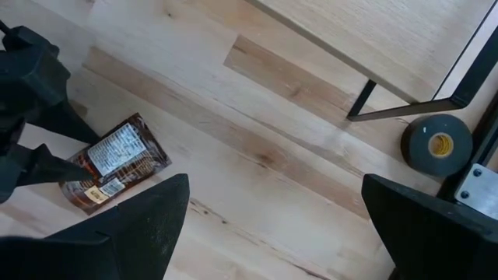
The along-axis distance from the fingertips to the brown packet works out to 19.5 cm.
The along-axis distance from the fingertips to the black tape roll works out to 19.7 cm.
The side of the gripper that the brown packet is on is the left.
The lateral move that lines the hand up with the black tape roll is 21.6 cm to the right.
